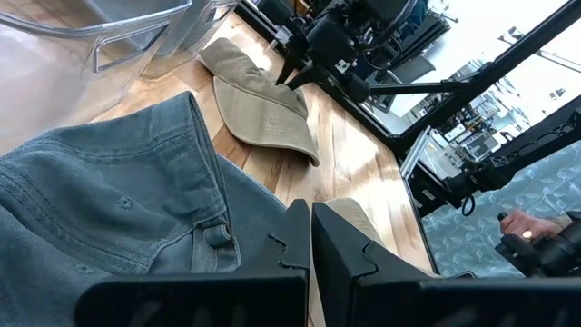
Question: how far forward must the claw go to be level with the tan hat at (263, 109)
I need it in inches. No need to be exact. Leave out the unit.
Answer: 12

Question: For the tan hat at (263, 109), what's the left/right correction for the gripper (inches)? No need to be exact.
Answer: left 2

